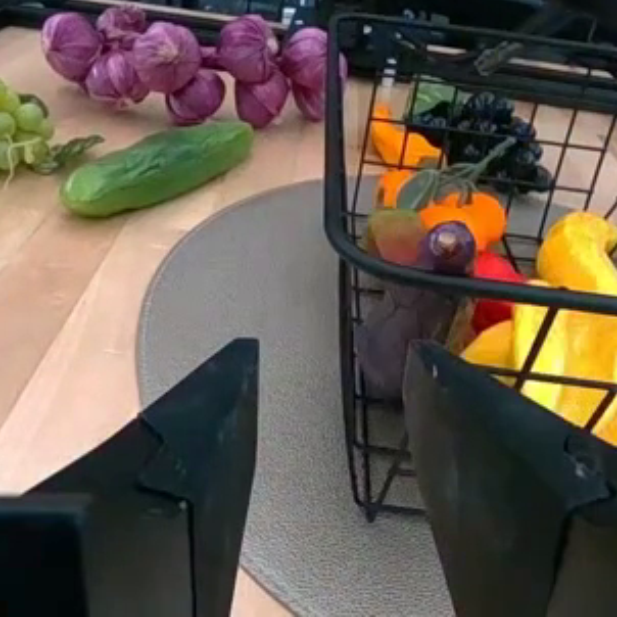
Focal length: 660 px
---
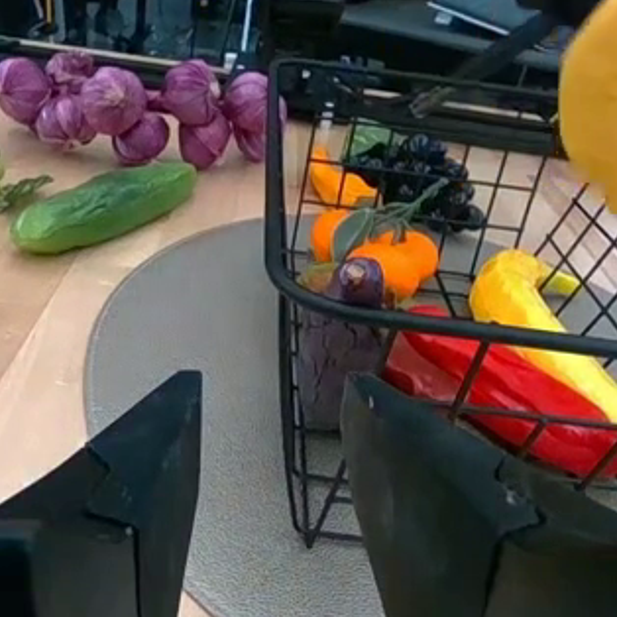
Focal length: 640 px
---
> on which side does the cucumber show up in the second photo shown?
Left
